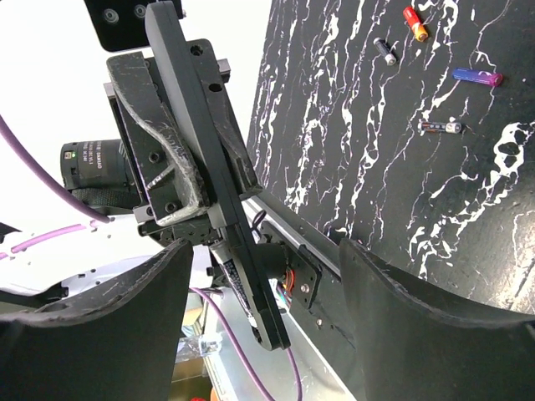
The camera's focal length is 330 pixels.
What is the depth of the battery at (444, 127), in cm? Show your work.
Physical span ≈ 4.2 cm
Endpoints: (418, 127), (461, 127)
Span in the image = 461 - 418 = 43 px
Depth = focal length · physical span / span in the image = 330 · 4.2 / 43 = 32.2 cm
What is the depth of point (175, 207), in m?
0.186
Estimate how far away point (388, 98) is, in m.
0.389
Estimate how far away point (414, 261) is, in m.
0.354
